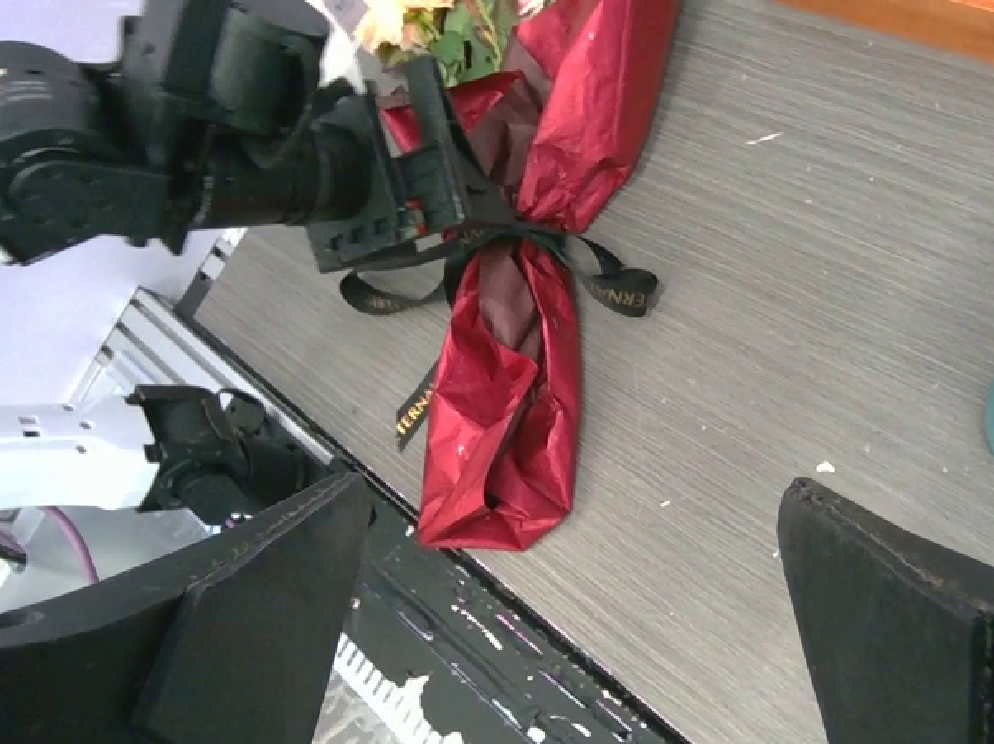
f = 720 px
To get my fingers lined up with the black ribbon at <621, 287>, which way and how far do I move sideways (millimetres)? 33 mm to the right
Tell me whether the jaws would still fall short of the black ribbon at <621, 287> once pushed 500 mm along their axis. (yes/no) no
